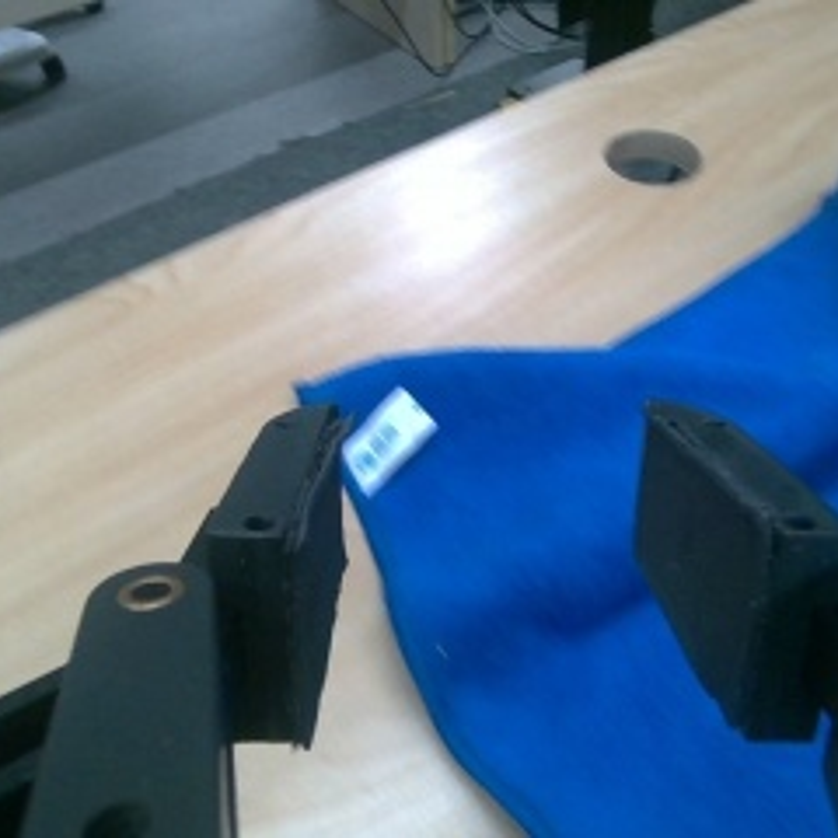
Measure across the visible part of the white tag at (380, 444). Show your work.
True span ≈ 3.4 cm
Edges: (352, 473), (419, 406)
Span in pixels = √((419 − 352)² + (473 − 406)²) = 95 px
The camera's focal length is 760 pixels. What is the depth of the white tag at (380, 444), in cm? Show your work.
Depth = focal length × true span / span in pixels = 760 × 3.4 / 95 = 27.2 cm
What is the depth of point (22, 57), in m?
1.545
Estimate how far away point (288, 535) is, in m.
0.072
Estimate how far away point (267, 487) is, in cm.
8.0
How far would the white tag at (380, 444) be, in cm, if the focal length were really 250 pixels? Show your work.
Depth = focal length × true span / span in pixels = 250 × 3.4 / 95 = 8.9 cm
